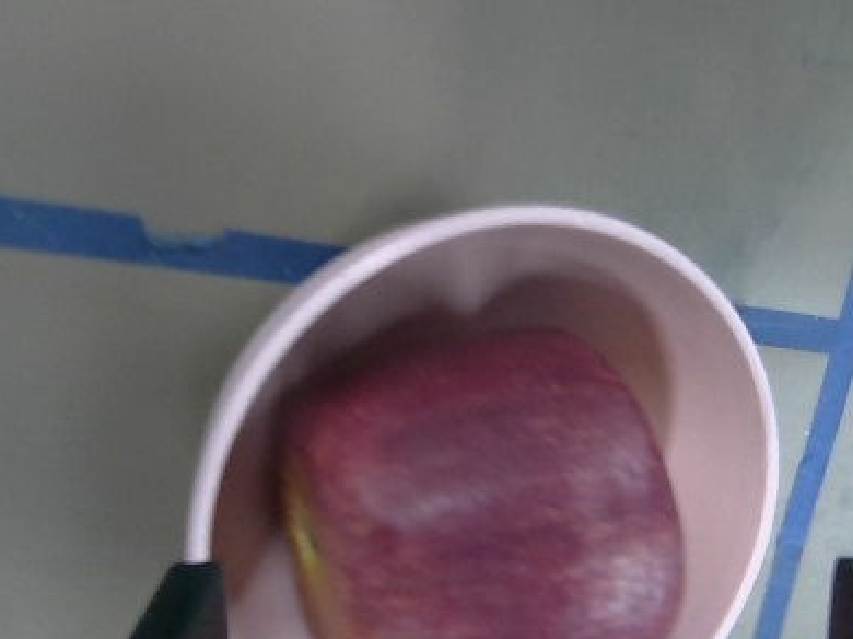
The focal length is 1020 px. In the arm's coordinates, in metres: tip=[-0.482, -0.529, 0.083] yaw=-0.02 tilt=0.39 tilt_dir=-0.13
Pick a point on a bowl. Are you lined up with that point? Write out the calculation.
Bowl: pixel (576, 272)
Where the gripper would land: (458, 524)
Offset right in the picture: about 0.036 m
Offset up in the picture: about 0.040 m
Picture right, in the arm's axes = (cos(yaw), sin(yaw)) = (cos(-0.02), sin(-0.02)) = (1.000, -0.020)
Picture up, in the arm's axes = (-sin(yaw), cos(yaw)) = (0.020, 1.000)
Move = offset right * picture right + offset up * picture up = 0.036 * (1.000, -0.020) + 0.040 * (0.020, 1.000) = (0.037, 0.039) m
New position = tip + move = (-0.482, -0.529) + (0.037, 0.039) = (-0.445, -0.490) m
Distance to move = sqrt(0.037^2 + 0.039^2) = 0.054 m
Lined up (within 0.02 m)? 0.054 >= 0.02, so no
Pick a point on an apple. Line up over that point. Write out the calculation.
Apple: pixel (480, 508)
Where the gripper would land: (458, 524)
Offset right in the picture: about 0.005 m
Offset up in the picture: about 0.002 m
Picture right, in the arm's axes = (cos(yaw), sin(yaw)) = (cos(-0.02), sin(-0.02)) = (1.000, -0.020)
Picture up, in the arm's axes = (-sin(yaw), cos(yaw)) = (0.020, 1.000)
Move = offset right * picture right + offset up * picture up = 0.005 * (1.000, -0.020) + 0.002 * (0.020, 1.000) = (0.005, 0.002) m
New position = tip + move = (-0.482, -0.529) + (0.005, 0.002) = (-0.477, -0.527) m
Distance to move = sqrt(0.005^2 + 0.002^2) = 0.005 m
Lined up before moving (within 0.02 m)? 0.005 < 0.02, so yes
